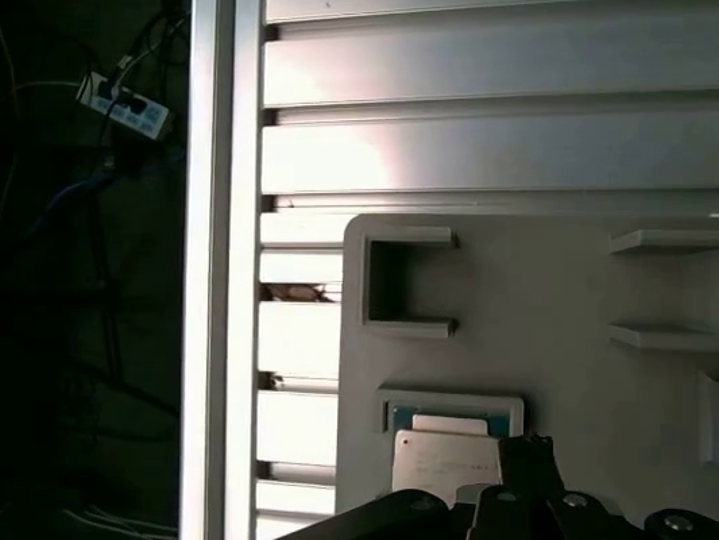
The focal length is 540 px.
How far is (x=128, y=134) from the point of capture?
1.10 m

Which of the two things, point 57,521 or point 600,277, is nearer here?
point 600,277

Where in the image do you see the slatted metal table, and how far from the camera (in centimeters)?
(530, 76), 21.1 centimeters

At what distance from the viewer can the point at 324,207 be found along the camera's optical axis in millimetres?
239

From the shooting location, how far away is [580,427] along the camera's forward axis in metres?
0.20

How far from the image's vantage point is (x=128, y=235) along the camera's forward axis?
3.619 ft

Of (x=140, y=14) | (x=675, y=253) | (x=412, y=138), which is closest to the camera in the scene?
(x=675, y=253)

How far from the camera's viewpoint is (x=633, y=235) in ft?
0.58

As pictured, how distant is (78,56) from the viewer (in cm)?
114.6

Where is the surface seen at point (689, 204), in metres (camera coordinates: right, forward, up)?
(0.122, 0.192, 0.024)

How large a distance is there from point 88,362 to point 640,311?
1177mm

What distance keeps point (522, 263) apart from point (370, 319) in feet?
0.21

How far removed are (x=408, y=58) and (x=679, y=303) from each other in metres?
0.14

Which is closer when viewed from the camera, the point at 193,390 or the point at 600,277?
the point at 600,277

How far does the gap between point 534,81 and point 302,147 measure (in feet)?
0.34

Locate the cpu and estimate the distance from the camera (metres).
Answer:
(447, 456), 0.210 metres

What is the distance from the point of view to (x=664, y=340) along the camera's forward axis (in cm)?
17.0

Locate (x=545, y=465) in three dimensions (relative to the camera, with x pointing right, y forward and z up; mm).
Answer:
(46, 129, -48)

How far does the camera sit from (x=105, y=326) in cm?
112.8
